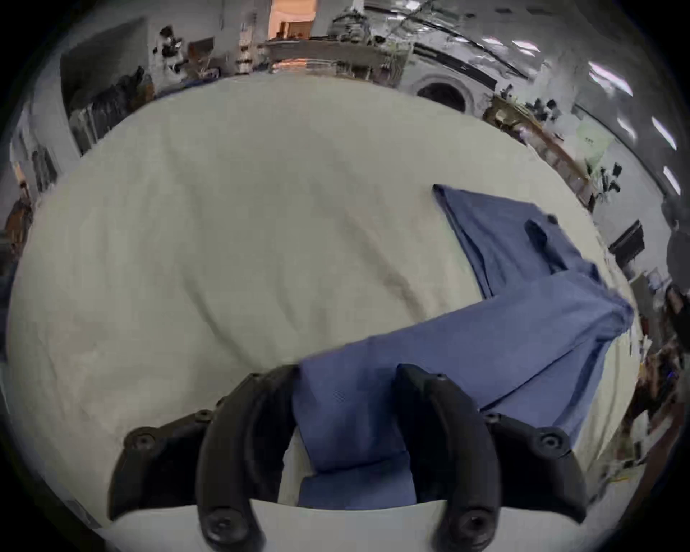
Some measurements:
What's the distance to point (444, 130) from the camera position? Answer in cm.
26.2 centimeters.

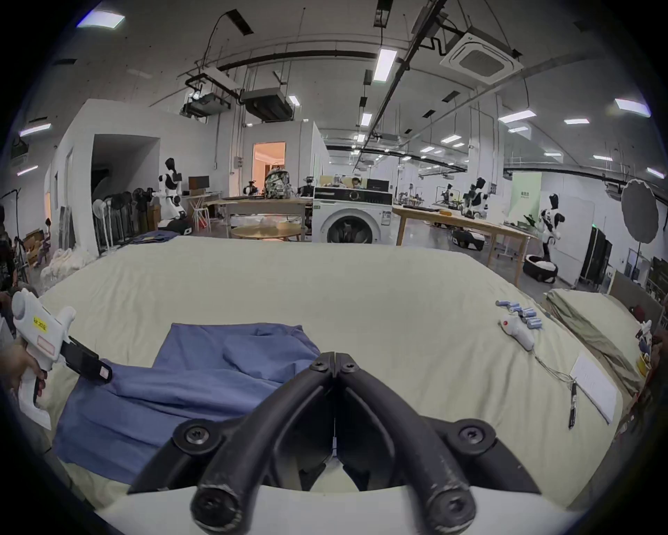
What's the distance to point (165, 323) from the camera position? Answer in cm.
31.9 centimeters.

